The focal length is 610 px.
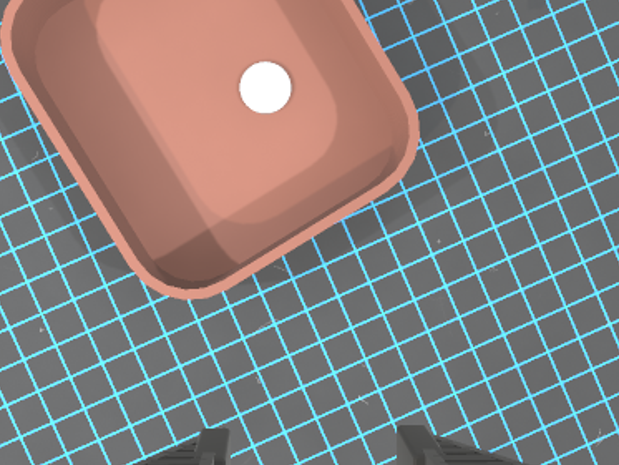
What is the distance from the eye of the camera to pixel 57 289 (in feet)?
0.971

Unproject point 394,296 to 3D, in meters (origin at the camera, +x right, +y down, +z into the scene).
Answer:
(0.042, 0.032, 0.314)

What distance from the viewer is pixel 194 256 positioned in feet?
0.983

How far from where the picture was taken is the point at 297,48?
0.988 ft

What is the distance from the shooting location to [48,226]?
11.59 inches

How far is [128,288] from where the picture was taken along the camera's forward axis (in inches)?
11.80

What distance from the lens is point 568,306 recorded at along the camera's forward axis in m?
0.324

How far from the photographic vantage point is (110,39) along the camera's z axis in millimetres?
291

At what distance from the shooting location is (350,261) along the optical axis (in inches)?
12.25

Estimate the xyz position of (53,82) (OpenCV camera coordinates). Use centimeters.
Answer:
(-12.6, -7.4, 28.9)
